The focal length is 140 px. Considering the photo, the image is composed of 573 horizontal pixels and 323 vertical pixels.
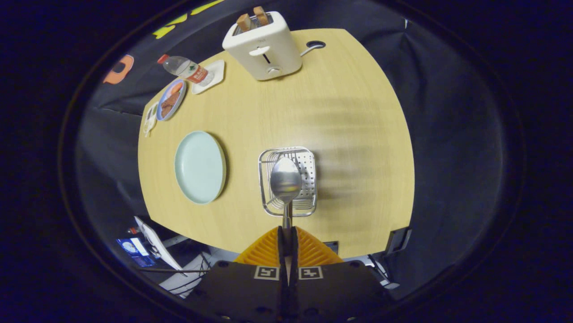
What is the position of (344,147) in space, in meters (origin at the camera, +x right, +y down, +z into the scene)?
(0.107, -0.038, 0.271)

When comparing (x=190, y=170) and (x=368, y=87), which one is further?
(x=190, y=170)

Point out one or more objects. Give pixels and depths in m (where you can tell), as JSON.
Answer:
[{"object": "smooth glossy plate", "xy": [199, 167], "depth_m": 0.337}, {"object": "smooth white plastic-looking toaster", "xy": [263, 50]}, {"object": "shiny wire cutlery holder", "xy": [308, 177]}, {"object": "light wood-grain table", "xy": [340, 117], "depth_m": 0.271}]

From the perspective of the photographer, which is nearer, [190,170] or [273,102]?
[273,102]

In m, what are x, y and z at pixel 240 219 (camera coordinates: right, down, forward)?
(-0.124, 0.157, 0.320)

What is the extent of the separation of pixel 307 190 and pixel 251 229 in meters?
0.184

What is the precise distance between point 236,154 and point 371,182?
30.3cm

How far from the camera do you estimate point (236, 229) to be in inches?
12.77

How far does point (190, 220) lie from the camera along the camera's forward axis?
14.35 inches

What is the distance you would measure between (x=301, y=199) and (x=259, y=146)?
0.155m

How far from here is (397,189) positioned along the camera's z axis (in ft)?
0.810

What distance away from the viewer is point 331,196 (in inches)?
10.85

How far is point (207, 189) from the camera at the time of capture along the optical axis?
332 mm

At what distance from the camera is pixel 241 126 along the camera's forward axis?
0.313 metres

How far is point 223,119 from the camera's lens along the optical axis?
0.324m

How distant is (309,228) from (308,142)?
0.680 feet

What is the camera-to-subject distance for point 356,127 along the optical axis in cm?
26.6

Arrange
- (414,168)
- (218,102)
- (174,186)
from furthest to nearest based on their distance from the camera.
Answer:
(174,186), (218,102), (414,168)
